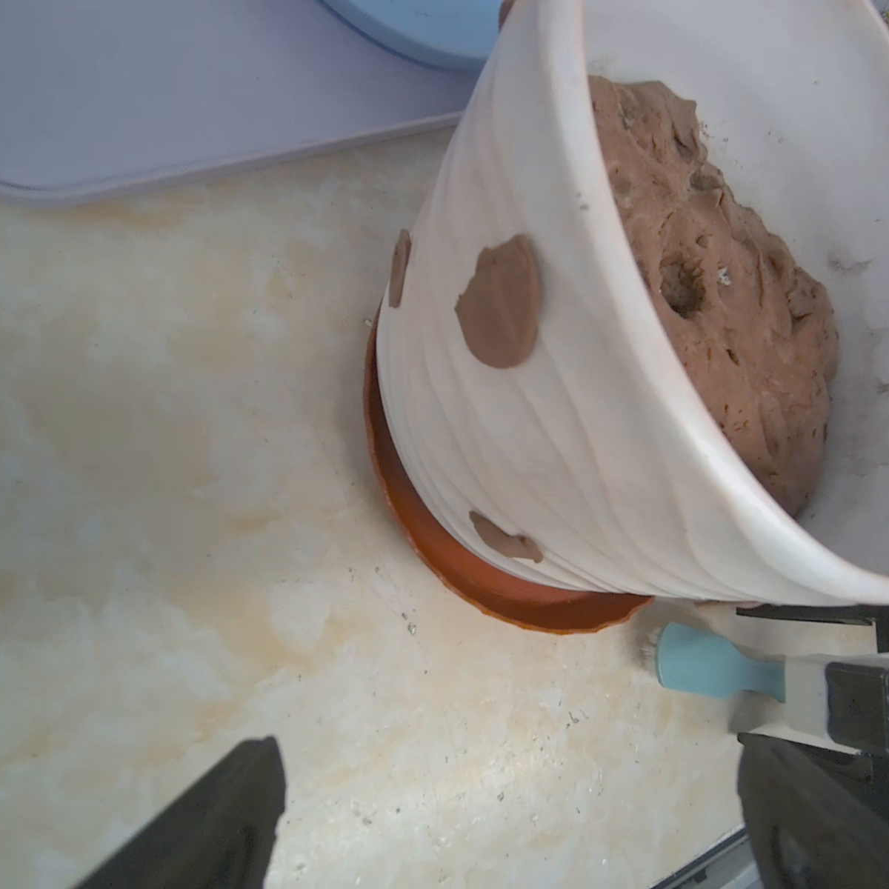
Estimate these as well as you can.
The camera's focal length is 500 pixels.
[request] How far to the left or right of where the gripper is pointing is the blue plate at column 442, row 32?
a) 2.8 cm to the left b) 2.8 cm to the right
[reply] a) 2.8 cm to the left
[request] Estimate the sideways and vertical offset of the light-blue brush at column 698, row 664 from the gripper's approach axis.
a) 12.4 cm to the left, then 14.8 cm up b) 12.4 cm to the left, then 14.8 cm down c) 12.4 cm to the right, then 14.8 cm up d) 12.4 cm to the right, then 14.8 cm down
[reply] d) 12.4 cm to the right, then 14.8 cm down
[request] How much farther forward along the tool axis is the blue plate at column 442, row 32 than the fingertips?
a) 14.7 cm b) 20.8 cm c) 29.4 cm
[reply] c) 29.4 cm
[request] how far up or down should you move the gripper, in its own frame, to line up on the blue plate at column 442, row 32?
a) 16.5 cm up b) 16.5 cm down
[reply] a) 16.5 cm up
